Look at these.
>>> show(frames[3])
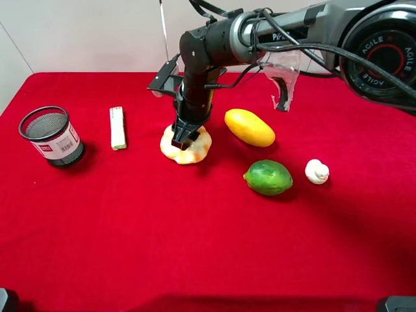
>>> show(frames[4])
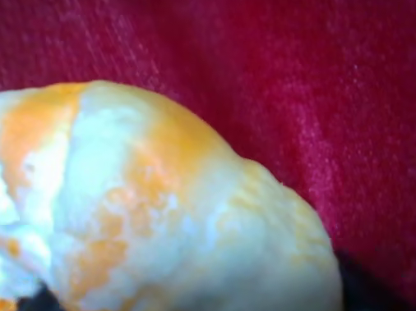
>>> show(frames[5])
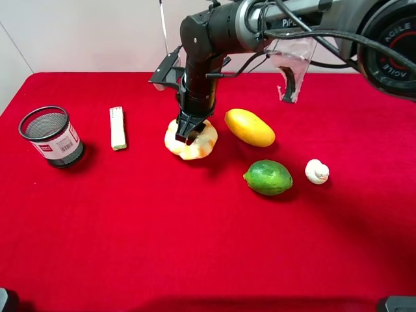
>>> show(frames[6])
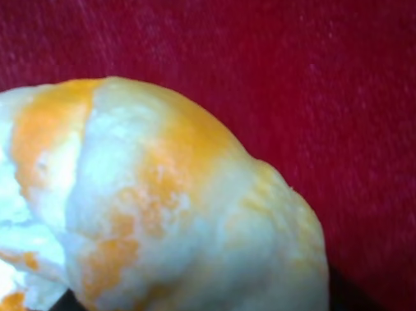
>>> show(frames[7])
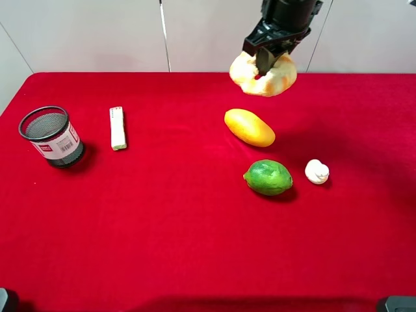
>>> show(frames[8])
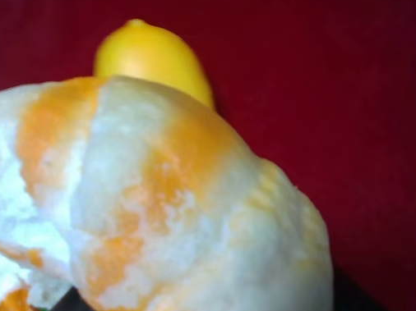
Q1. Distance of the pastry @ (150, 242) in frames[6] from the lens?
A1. Approx. 8.0 cm.

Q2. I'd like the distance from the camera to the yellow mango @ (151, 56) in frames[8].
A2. Approx. 23.4 cm.

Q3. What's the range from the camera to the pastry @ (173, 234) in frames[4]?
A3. Approx. 8.1 cm.

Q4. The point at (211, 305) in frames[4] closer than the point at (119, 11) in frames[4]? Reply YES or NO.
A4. YES.

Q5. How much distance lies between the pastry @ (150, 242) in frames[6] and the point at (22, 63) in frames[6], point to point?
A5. Approx. 7.6 cm.

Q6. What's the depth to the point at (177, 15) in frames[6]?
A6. Approx. 13.3 cm.

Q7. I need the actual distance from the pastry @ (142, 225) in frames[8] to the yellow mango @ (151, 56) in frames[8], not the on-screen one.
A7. Approx. 16.5 cm.

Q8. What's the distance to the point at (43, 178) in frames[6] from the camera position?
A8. Approx. 8.5 cm.

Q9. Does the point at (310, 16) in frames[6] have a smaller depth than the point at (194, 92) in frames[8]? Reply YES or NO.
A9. YES.

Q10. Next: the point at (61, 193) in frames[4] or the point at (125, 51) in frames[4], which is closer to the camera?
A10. The point at (61, 193) in frames[4].

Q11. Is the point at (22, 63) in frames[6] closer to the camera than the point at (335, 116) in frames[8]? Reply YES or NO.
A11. YES.

